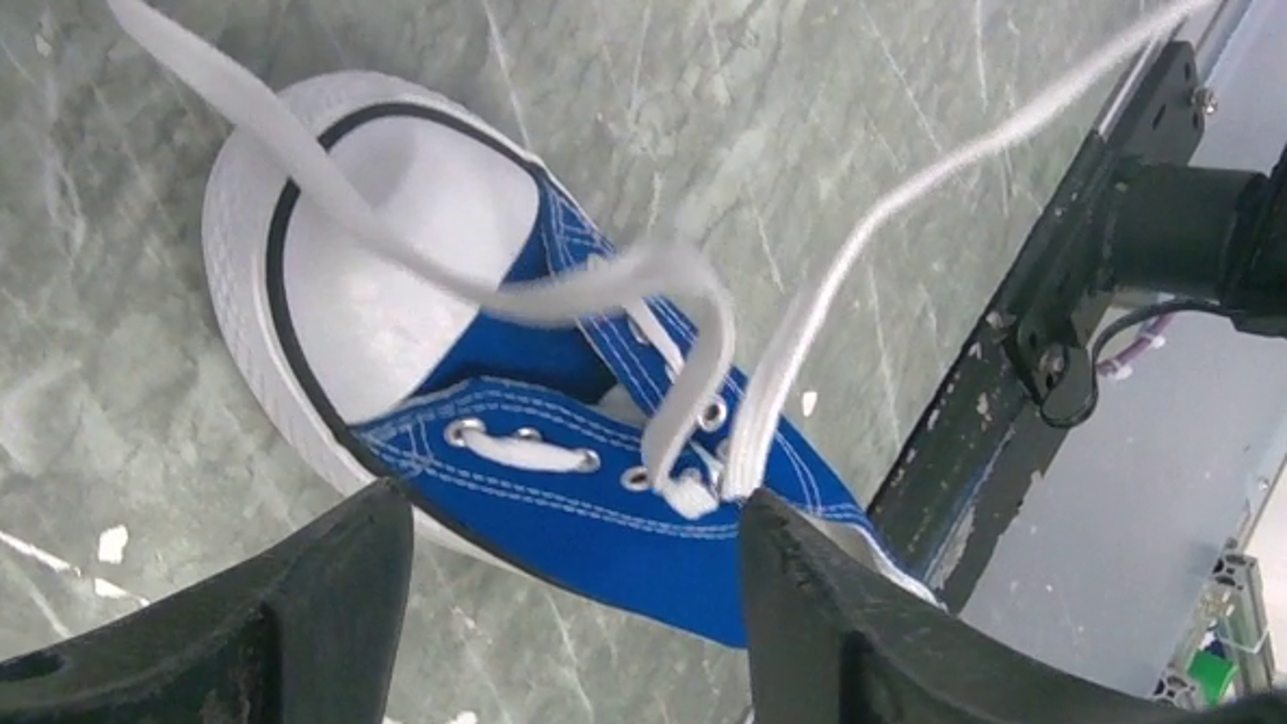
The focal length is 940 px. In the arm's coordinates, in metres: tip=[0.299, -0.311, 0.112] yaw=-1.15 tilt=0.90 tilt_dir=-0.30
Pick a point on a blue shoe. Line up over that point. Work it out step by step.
Blue shoe: pixel (438, 395)
Where the gripper would land: (374, 402)
Gap right in the picture ~ 0.013 m
Gap up in the picture ~ 0.000 m
Picture right, in the arm's axes = (cos(yaw), sin(yaw)) = (cos(-1.15), sin(-1.15)) = (0.408, -0.913)
Picture up, in the arm's axes = (-sin(yaw), cos(yaw)) = (0.913, 0.408)
Move = gap right * picture right + gap up * picture up = 0.013 * (0.408, -0.913) + 0.000 * (0.913, 0.408) = (0.005, -0.012) m
Goal = tip + move = (0.299, -0.311) + (0.005, -0.012) = (0.304, -0.323) m
Distance to move = sqrt(0.005**2 + (-0.012)**2) = 0.013 m
Lined up to begin with (within 0.02 m)? 0.013 < 0.02, so yes
